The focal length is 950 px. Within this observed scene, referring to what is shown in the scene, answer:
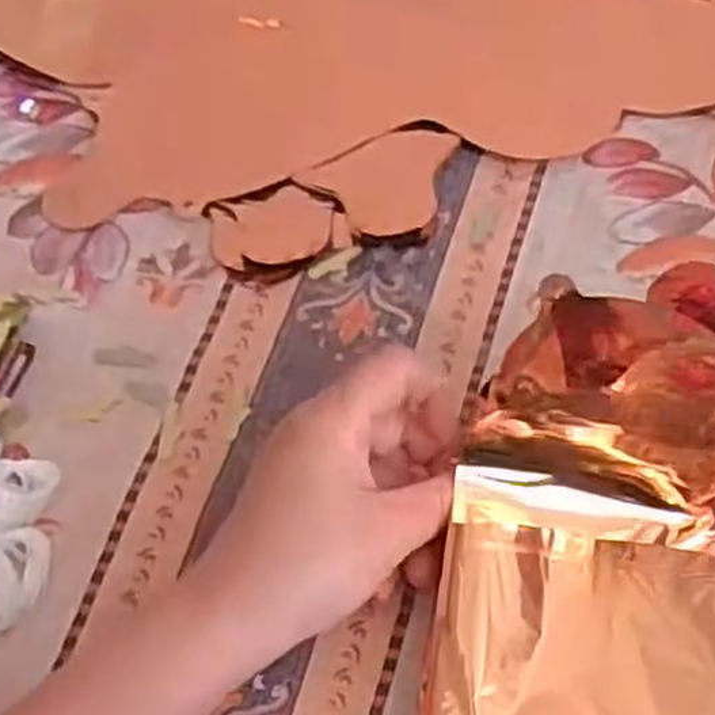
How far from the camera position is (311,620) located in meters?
0.320

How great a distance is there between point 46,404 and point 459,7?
306 mm

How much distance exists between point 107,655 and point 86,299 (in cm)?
20.3

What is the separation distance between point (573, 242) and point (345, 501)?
19.5cm

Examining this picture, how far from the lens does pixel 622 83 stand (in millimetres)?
509

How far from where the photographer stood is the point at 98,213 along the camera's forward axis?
1.628 feet

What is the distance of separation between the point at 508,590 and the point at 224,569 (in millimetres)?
101

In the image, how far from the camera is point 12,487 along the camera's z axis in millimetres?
400

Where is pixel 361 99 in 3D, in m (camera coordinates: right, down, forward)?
(0.005, -0.128, 0.525)

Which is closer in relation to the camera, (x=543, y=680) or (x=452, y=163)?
(x=543, y=680)

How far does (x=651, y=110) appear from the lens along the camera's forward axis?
49.5 cm

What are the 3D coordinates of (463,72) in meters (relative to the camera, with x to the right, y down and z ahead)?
(0.058, -0.144, 0.526)

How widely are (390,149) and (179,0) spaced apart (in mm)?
156

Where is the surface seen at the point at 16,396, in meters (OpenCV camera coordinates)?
(-0.146, 0.021, 0.440)

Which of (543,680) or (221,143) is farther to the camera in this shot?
(221,143)

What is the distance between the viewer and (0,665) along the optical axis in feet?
1.213

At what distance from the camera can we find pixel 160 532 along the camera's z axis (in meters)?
0.396

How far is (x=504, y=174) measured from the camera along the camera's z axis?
48.4cm

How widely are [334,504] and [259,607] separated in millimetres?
43

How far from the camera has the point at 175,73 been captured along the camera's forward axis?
54.2cm
